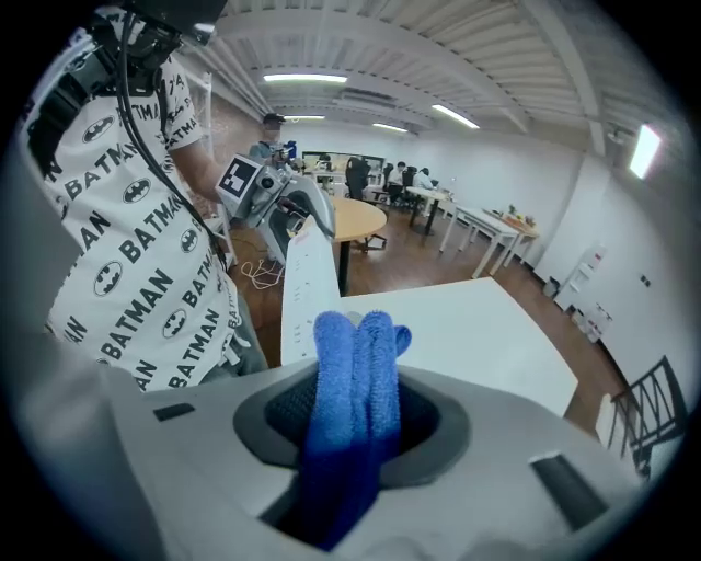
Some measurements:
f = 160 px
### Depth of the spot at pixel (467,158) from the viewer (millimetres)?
3076mm.

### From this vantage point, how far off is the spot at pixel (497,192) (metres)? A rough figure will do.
2.61m.

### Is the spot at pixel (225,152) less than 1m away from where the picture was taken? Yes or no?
No.

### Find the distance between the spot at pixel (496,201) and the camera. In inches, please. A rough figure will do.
106in.

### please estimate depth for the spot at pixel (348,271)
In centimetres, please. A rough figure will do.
188cm.

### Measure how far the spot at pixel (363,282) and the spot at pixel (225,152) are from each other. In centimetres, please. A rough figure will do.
362cm.

